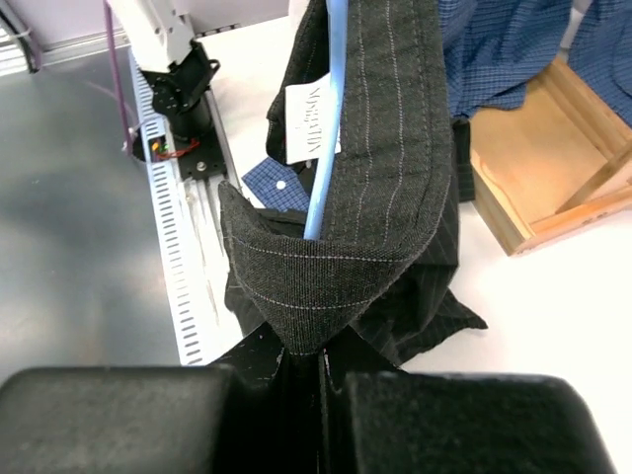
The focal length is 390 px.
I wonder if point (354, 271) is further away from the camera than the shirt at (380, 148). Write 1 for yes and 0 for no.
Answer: 0
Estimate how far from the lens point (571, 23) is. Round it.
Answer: 25 inches.
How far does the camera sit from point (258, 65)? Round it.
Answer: It's about 27 inches away.
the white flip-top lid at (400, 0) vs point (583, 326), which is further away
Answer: I'd need a view that shows the white flip-top lid, and this one doesn't.
